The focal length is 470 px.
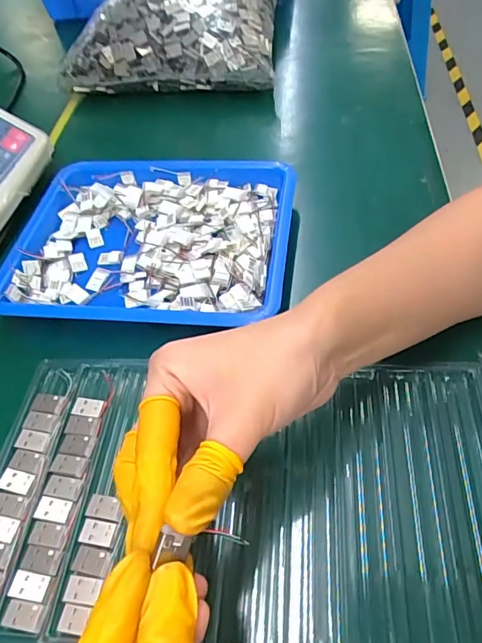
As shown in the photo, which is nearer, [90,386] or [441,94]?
[90,386]

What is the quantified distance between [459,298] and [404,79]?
32.5cm

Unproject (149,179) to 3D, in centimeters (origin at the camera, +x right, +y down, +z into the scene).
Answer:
(-8.1, -12.6, 42.0)

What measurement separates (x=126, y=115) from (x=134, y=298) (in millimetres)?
305

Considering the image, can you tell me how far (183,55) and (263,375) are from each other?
0.417 m

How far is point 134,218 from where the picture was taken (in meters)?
0.405

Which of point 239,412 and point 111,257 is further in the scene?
point 111,257

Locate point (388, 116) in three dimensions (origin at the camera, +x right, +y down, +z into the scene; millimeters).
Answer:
(151, -209, 467)

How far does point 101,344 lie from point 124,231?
0.109 metres

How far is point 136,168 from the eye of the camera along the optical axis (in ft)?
1.372

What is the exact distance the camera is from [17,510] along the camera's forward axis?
27.8 cm

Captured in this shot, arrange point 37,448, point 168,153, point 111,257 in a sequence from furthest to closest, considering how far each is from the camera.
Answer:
point 168,153, point 111,257, point 37,448

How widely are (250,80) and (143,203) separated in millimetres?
198

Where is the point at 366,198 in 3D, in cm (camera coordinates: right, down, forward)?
(10.9, -10.7, 40.3)

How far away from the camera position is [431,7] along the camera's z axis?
1889mm

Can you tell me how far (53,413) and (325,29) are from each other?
58.6cm

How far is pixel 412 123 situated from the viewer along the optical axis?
457mm

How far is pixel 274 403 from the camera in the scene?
0.203 meters

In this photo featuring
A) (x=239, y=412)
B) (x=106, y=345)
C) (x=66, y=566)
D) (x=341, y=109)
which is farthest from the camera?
(x=341, y=109)

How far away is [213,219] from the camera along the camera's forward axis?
386 mm

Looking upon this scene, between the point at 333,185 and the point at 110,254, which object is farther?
the point at 333,185

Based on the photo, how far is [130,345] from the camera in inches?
13.31

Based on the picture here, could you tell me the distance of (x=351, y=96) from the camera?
19.59 inches
